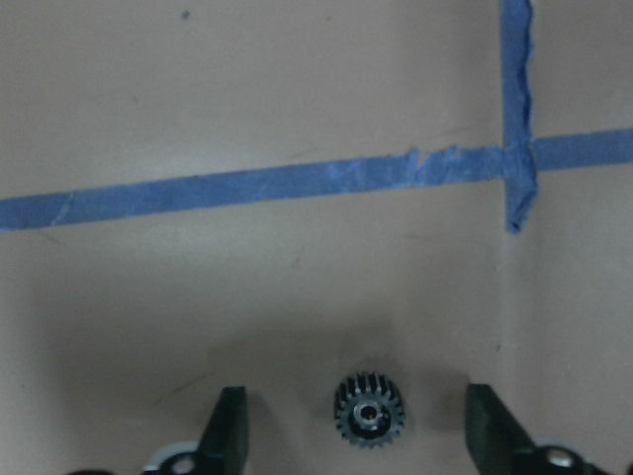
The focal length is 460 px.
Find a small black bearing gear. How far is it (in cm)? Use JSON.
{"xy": [368, 403], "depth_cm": 14.3}
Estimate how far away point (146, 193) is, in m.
0.139
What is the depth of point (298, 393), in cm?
15.0
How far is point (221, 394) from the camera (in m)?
0.145
